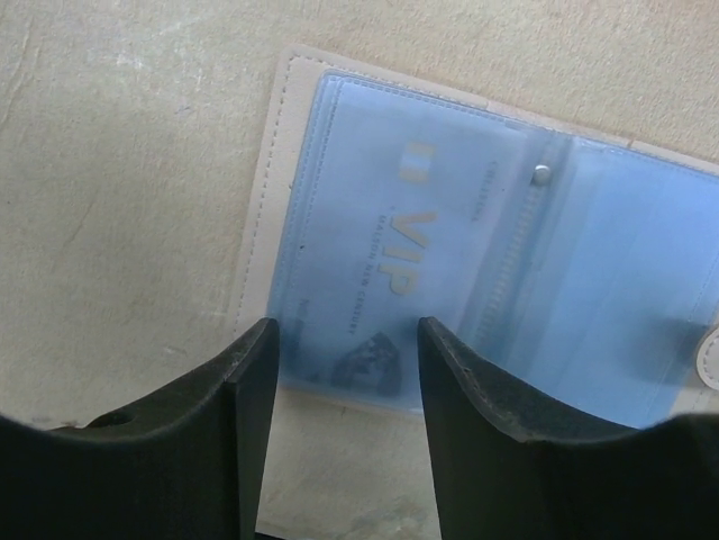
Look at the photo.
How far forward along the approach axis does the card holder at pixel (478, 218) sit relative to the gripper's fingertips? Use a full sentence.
The forward offset of the card holder at pixel (478, 218) from the gripper's fingertips along the gripper's axis is 0.025 m.
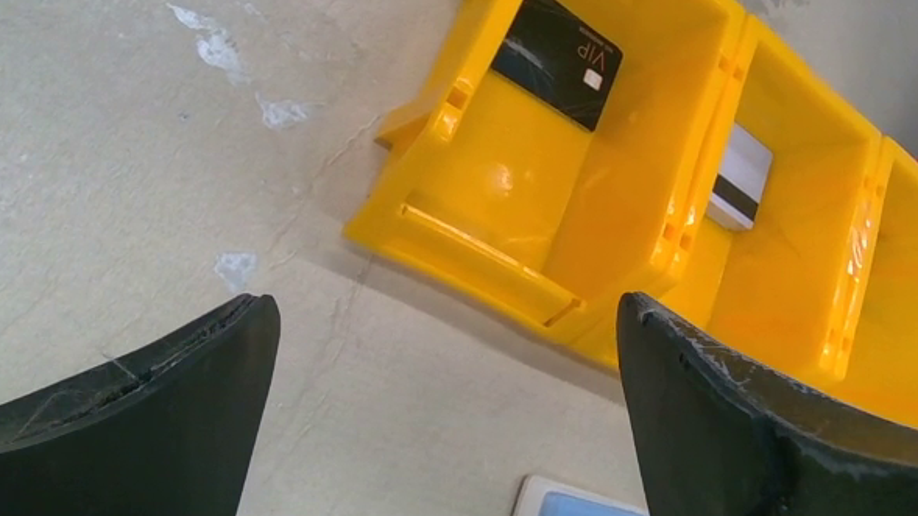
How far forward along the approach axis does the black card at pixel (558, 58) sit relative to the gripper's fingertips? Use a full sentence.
The forward offset of the black card at pixel (558, 58) from the gripper's fingertips along the gripper's axis is 0.212 m.
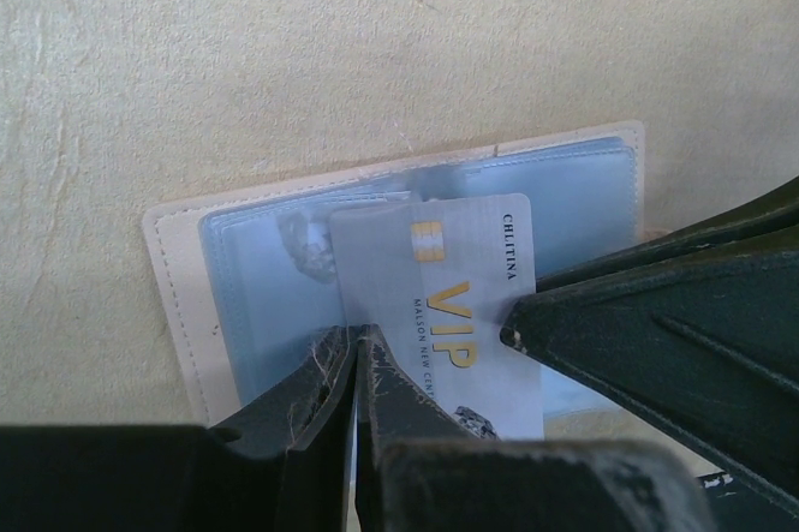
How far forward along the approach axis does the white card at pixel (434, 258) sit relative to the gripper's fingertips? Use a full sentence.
The forward offset of the white card at pixel (434, 258) from the gripper's fingertips along the gripper's axis is 0.011 m.
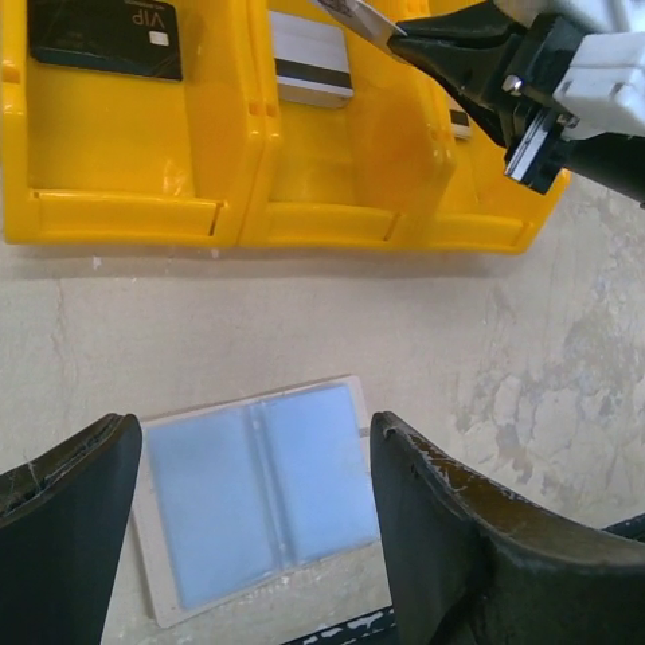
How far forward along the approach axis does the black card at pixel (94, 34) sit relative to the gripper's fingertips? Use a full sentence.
The forward offset of the black card at pixel (94, 34) from the gripper's fingertips along the gripper's axis is 0.272 m.
